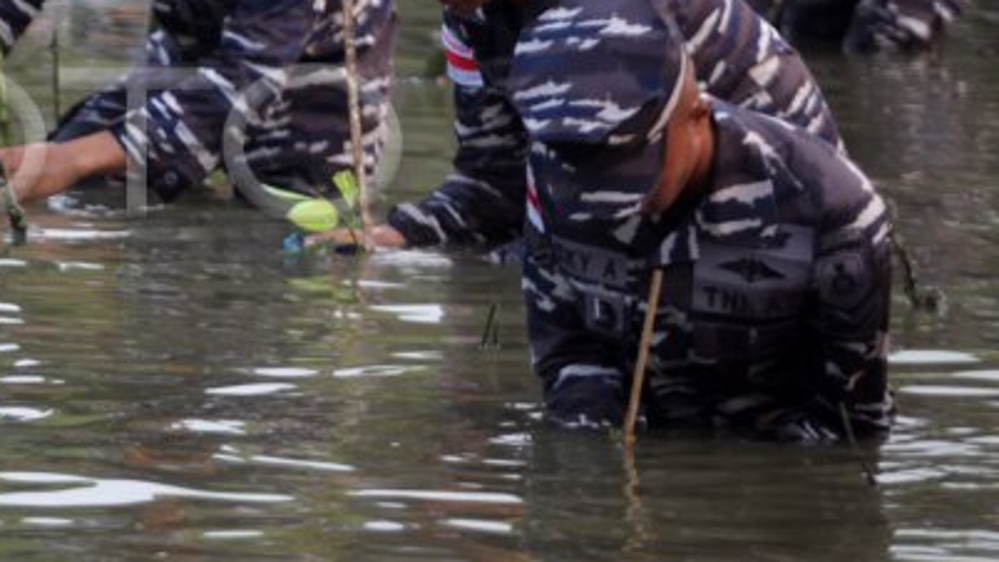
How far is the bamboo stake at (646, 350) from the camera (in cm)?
1357.8
